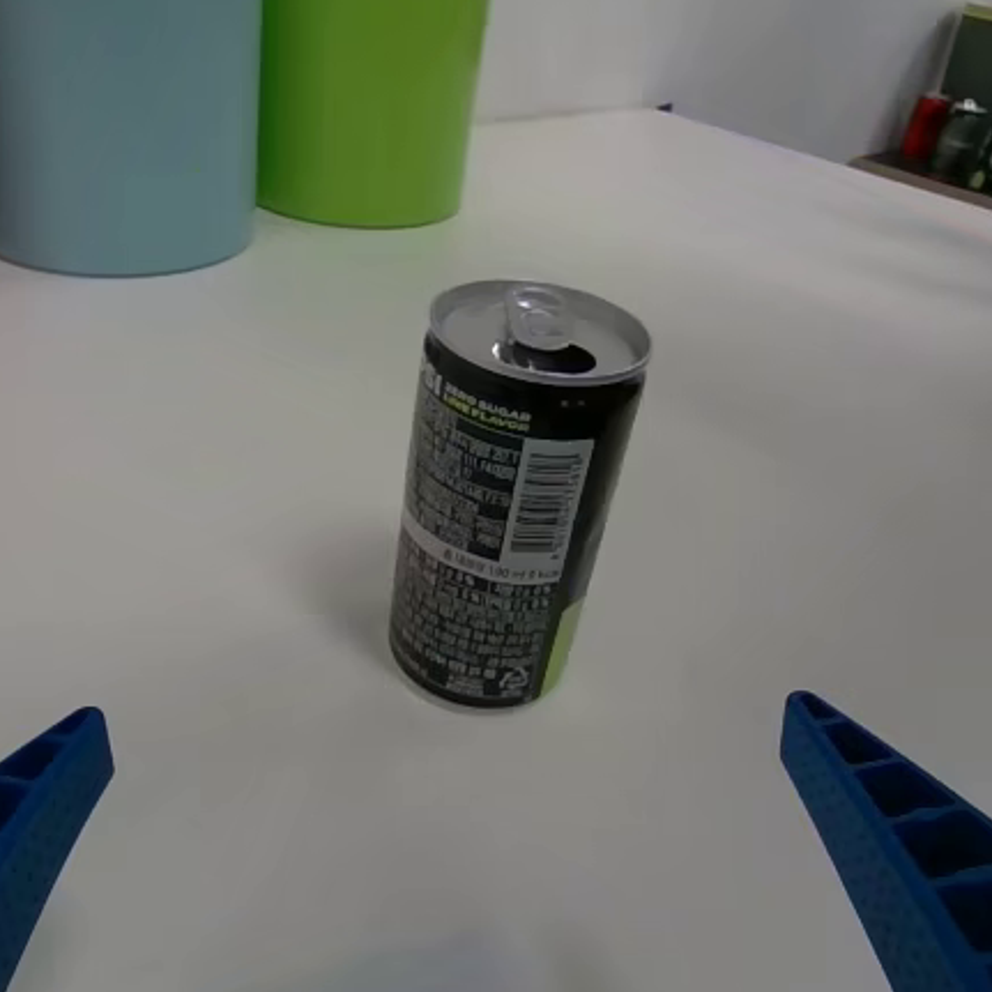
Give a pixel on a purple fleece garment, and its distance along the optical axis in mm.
no purple fleece garment in view

